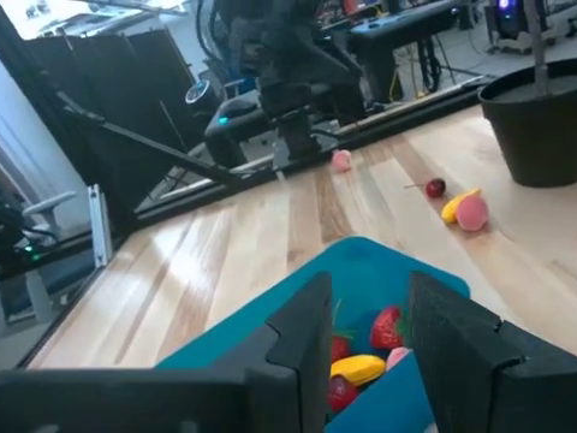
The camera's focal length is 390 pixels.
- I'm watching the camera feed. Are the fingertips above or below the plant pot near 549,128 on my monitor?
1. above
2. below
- 2.
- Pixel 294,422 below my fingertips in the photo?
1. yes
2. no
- 1.
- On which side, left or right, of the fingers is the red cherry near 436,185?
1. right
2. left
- 1.
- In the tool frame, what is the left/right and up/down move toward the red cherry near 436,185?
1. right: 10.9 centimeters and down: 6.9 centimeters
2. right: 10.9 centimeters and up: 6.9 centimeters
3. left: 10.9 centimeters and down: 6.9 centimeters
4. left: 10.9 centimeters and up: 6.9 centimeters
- 1.
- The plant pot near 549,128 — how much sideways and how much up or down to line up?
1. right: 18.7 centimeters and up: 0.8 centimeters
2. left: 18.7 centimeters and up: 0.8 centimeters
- 1.
